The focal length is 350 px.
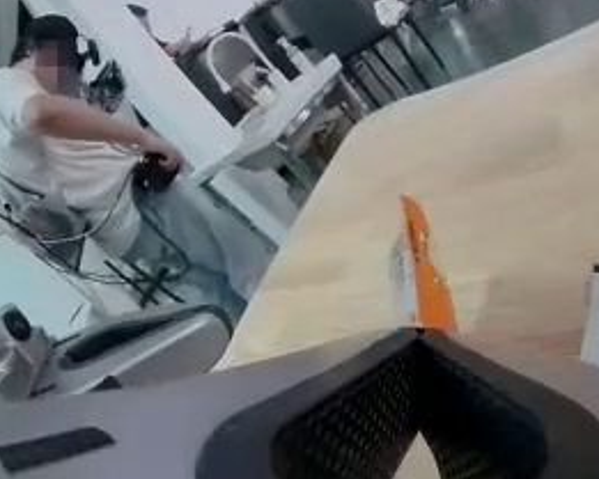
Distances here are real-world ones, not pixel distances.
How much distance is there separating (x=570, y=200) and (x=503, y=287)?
78 mm

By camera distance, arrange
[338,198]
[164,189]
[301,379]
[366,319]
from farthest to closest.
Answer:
[164,189]
[338,198]
[366,319]
[301,379]

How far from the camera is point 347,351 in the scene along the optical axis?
0.344 feet

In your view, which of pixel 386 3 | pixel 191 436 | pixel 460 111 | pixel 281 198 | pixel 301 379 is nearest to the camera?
pixel 191 436

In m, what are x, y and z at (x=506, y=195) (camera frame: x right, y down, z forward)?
(0.159, -0.029, 0.238)

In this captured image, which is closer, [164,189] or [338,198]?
[338,198]

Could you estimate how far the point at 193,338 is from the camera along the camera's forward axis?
178mm

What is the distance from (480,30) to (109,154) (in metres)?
2.094

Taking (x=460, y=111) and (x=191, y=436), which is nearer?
(x=191, y=436)

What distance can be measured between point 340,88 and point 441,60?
1.015 meters

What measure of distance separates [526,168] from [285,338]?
272mm

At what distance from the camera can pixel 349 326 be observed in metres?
0.294

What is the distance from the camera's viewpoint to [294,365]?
3.72 inches

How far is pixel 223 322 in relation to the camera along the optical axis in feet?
0.615

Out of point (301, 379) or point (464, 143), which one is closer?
point (301, 379)

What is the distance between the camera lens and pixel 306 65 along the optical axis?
3.970ft

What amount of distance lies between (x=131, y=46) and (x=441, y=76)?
1.643 m

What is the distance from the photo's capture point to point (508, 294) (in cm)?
19.2

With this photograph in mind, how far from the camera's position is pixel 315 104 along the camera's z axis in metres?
1.142

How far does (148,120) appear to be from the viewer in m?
1.861

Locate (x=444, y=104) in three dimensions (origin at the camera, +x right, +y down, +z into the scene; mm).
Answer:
(189, -182, 417)

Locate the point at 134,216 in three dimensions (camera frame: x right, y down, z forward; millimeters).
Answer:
(-489, -53, 1065)

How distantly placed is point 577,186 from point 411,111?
0.340 meters
